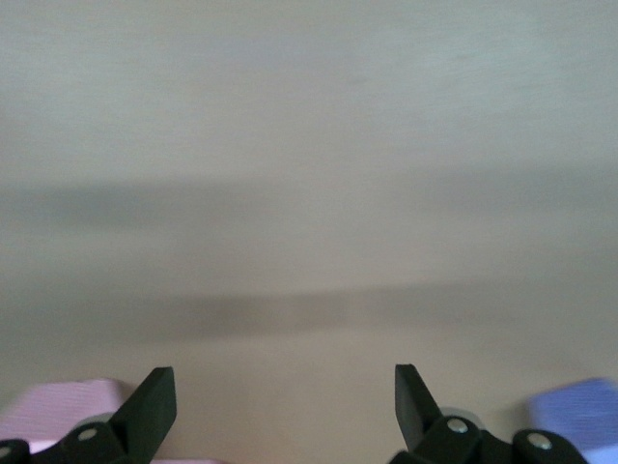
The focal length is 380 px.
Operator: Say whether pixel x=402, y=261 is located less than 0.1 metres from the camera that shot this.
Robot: No.
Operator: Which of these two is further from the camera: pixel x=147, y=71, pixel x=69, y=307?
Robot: Pixel x=69, y=307.
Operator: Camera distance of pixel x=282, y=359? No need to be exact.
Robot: 0.29 metres.
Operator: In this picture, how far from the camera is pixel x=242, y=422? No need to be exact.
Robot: 0.30 metres.
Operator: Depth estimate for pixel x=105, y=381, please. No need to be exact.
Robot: 0.29 metres.
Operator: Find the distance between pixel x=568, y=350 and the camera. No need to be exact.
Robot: 0.29 metres.
